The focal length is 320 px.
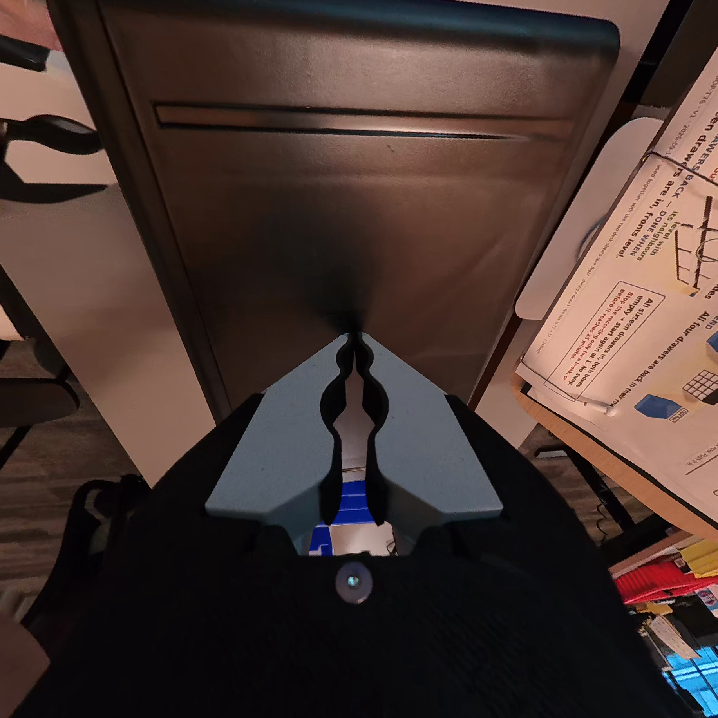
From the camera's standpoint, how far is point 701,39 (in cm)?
27.5

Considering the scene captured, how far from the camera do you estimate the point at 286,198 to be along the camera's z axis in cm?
11.0

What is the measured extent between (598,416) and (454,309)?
278 millimetres

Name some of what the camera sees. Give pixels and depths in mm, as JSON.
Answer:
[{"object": "printed instruction sheet", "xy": [648, 296], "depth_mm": 263}]

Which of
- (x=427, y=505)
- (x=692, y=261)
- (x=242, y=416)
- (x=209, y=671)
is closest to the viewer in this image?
(x=209, y=671)

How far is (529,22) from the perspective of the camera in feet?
0.311

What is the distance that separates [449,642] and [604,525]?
16.356 ft

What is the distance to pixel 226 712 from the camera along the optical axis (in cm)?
3.7

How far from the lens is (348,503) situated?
608 millimetres

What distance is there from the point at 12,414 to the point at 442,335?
2.106 ft

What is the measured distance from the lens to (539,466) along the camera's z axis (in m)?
2.453

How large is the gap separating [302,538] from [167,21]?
5.37 inches

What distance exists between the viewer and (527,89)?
10.3cm

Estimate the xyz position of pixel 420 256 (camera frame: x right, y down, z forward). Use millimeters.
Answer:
(26, -43, 133)

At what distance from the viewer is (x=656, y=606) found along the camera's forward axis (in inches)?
140.92

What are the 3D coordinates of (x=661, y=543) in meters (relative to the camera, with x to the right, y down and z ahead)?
(1.327, 0.810, 1.402)

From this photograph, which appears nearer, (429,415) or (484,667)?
(484,667)

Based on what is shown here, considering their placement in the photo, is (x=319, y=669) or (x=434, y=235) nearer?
(x=319, y=669)
